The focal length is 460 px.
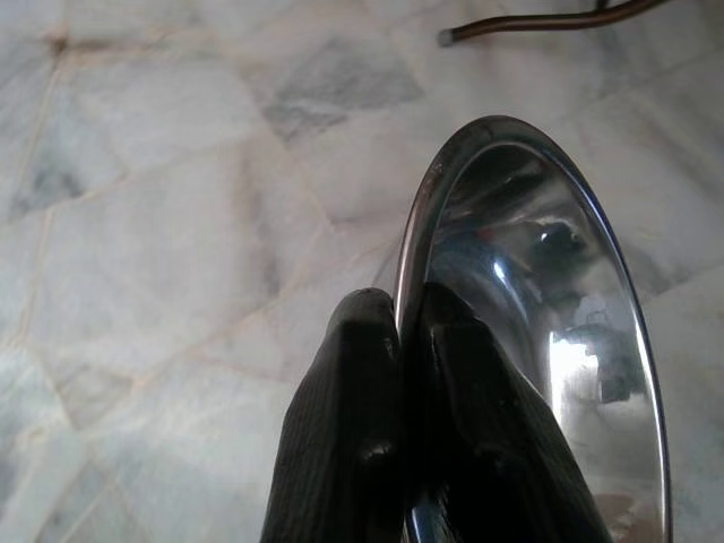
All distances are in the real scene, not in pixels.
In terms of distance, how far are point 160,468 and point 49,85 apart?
660mm

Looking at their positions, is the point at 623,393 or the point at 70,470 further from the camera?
the point at 70,470

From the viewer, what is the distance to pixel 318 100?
0.795 meters

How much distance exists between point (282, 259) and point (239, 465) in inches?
11.80

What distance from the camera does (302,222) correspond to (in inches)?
28.59

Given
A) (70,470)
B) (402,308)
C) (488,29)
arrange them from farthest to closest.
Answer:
(488,29)
(70,470)
(402,308)

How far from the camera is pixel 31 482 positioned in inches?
24.63

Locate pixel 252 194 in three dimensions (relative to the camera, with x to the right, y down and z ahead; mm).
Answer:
(-182, -124, 741)

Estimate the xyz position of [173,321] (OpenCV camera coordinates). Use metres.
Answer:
(-0.283, 0.074, 0.676)

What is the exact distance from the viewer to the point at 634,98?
824 millimetres

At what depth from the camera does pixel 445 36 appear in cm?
81.1

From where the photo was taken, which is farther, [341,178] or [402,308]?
[341,178]

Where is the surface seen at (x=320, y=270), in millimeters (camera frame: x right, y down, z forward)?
(-69, -1, 704)

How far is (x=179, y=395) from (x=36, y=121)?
523 mm

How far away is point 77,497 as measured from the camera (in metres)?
0.624

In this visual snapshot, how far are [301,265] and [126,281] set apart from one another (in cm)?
26.2

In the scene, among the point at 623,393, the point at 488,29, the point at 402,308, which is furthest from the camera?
the point at 488,29

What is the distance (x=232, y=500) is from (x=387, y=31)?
0.806 m

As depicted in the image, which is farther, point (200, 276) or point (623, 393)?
point (200, 276)

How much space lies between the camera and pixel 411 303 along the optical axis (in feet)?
0.284

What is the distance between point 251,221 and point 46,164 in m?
0.349

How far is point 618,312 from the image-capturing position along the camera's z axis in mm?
184

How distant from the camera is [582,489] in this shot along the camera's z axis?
6.1cm
